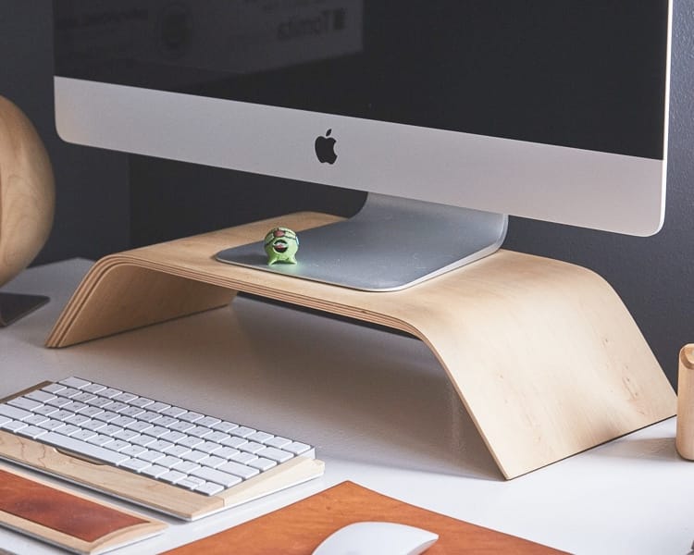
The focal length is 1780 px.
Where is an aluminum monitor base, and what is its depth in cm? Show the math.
Position in the image: (386, 246)
Endpoints: (219, 260), (505, 229)
Size in the image = √((505 − 219)² + (260 − 229)²) = 288 px
Actual size ≈ 28.4 cm
Distance from the camera = focal length × actual size ÷ size in the image = 1780 × 28.4 ÷ 288 = 175.5 cm
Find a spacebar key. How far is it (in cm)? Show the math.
Position in the image: (83, 448)
Endpoints: (41, 436), (126, 460)
Size in the image = √((126 − 41)² + (460 − 436)²) = 88 px
Actual size ≈ 7.8 cm
Distance from the camera = focal length × actual size ÷ size in the image = 1780 × 7.8 ÷ 88 = 157.8 cm
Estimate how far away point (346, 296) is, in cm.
162.7
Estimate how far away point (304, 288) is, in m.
1.66
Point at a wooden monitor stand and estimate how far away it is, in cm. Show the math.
Position in the image: (472, 324)
Endpoints: (92, 268), (671, 388)
Size in the image = √((671 − 92)² + (388 − 268)²) = 591 px
Actual size ≈ 54.6 cm
Distance from the camera = focal length × actual size ÷ size in the image = 1780 × 54.6 ÷ 591 = 164.4 cm
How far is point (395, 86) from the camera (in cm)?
170.0
